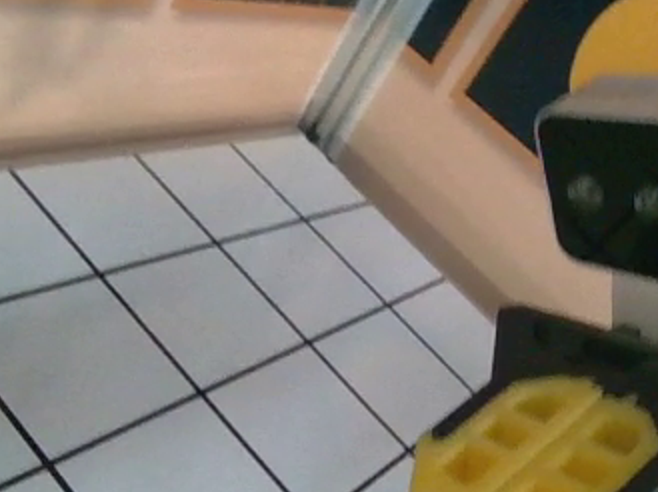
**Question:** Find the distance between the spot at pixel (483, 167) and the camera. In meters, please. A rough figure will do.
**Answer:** 0.74 m

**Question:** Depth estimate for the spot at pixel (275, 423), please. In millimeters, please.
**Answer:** 473 mm

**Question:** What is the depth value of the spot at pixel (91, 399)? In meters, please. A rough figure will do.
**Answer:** 0.43 m

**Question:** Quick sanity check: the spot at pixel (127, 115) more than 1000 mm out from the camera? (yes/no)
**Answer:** no

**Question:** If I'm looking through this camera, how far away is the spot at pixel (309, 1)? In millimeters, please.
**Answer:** 689 mm

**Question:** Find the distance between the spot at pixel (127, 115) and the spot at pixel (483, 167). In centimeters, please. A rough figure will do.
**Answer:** 32 cm

